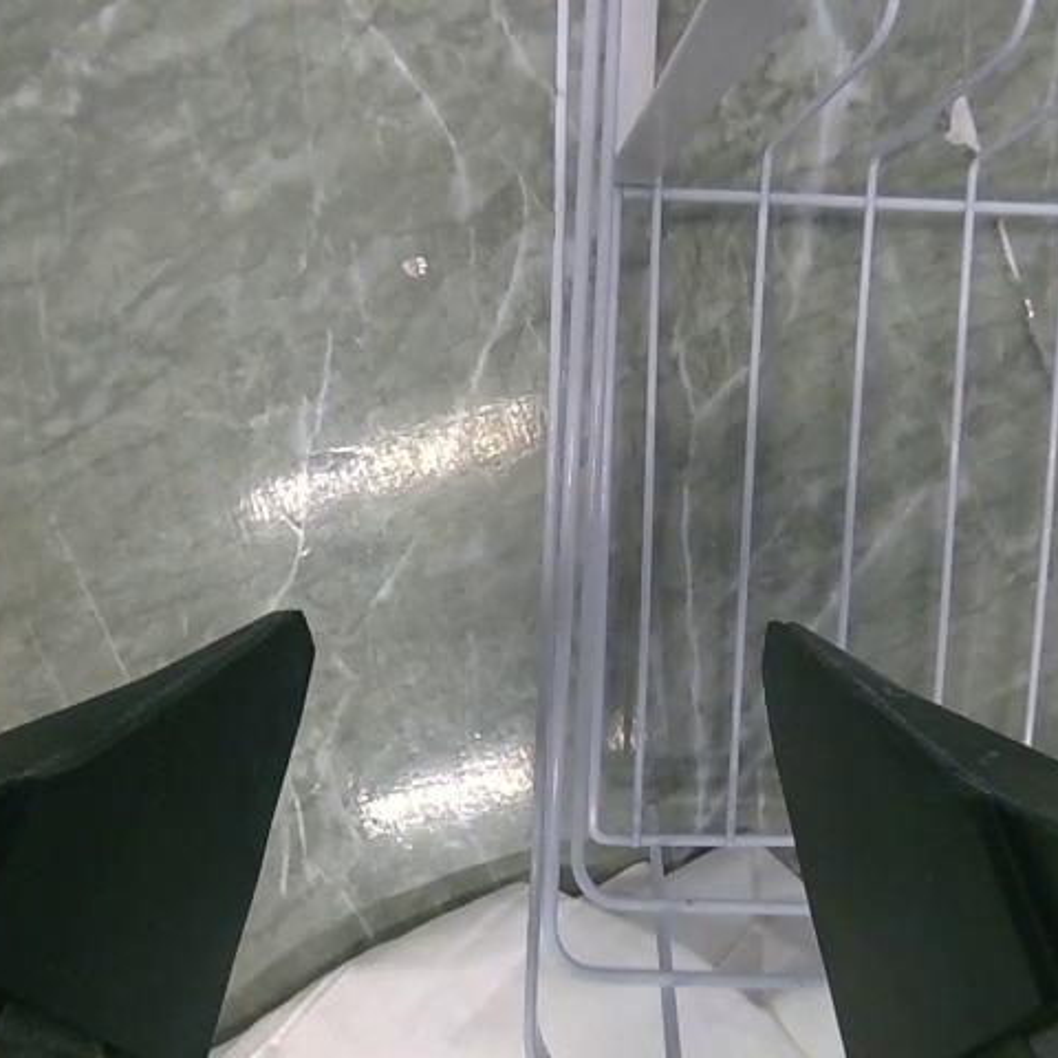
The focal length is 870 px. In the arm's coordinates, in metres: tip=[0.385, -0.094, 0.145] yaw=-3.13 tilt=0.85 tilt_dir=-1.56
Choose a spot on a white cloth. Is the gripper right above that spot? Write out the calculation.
White cloth: at (435, 992)
Going straight down, the gripper lands at: (549, 576)
Gap right in the picture ≈ -0.032 m
Gap up in the picture ≈ -0.124 m
Picture right, in the arm's axes = (cos(yaw), sin(yaw)) = (cos(-3.13), sin(-3.13)) = (-1.000, -0.012)
Picture up, in the arm's axes = (-sin(yaw), cos(yaw)) = (0.012, -1.000)
Move = gap right × picture right + gap up × picture up = -0.032 × (-1.000, -0.012) + (-0.124) × (0.012, -1.000) = (0.031, 0.124) m
New position = tip + move = (0.385, -0.094) + (0.031, 0.124) = (0.416, 0.030) m
Length of the move = √(0.031² + 0.124²) = 0.128 m
Lined up (within 0.02 m)? 0.128 ≥ 0.02, so no
